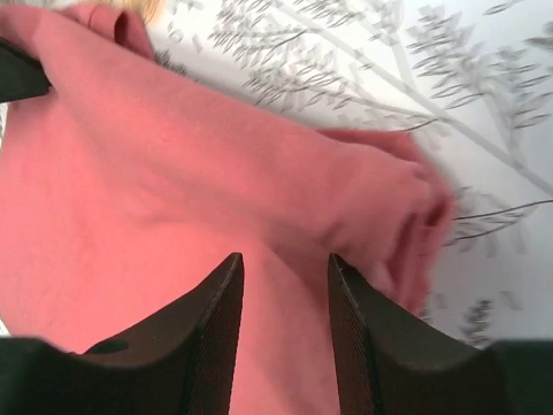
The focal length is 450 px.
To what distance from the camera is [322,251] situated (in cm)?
15.2

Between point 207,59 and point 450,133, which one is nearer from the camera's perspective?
point 450,133

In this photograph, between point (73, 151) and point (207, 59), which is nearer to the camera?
point (207, 59)

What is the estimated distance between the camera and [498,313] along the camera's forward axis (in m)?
0.144

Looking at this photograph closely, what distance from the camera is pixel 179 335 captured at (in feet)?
0.268

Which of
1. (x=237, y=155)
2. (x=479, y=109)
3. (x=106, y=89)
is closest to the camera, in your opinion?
(x=479, y=109)

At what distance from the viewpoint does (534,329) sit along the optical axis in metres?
0.138

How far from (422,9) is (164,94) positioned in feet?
0.334

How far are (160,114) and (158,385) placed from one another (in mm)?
142

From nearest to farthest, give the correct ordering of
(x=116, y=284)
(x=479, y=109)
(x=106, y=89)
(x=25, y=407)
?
(x=25, y=407), (x=479, y=109), (x=106, y=89), (x=116, y=284)

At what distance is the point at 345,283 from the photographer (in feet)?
0.369

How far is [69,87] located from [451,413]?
217mm

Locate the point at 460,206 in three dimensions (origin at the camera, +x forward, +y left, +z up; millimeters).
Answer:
(147, -61, 0)

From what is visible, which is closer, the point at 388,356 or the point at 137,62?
the point at 388,356

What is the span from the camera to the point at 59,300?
259mm

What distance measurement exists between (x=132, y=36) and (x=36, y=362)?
0.743 ft

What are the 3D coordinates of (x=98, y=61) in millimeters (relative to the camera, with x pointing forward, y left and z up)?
(203, 80, 66)

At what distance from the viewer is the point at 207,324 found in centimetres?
8.8

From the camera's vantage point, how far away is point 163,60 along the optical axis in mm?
224

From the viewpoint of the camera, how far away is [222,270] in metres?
0.125

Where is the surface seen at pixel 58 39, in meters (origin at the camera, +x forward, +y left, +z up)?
(0.222, 0.107, 0.082)

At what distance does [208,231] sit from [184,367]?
0.128 meters

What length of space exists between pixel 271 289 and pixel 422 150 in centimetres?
7.6
